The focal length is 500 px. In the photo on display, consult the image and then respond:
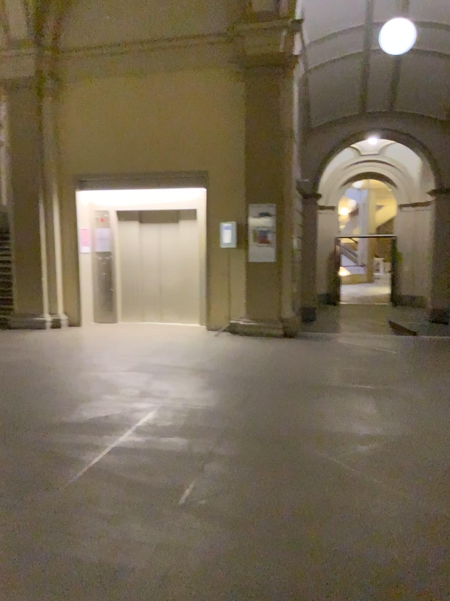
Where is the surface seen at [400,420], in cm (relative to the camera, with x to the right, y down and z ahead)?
(141, 101, 399)

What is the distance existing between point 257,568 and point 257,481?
793 mm

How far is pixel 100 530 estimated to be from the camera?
2.44m

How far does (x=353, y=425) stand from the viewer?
3.88m

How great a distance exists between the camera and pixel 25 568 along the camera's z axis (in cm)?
217

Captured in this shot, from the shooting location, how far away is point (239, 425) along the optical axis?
12.8 feet

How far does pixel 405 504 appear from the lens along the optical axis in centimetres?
269

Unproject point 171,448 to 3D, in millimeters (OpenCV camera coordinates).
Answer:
(-363, 1059, 3434)

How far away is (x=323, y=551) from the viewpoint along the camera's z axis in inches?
89.7

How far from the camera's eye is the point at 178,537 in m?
2.38

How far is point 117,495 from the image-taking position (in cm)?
278

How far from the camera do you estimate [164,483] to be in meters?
2.92

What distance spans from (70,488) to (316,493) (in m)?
1.40

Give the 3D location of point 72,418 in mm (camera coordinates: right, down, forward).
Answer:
(-1220, 998, 4031)

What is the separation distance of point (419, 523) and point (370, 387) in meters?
2.43
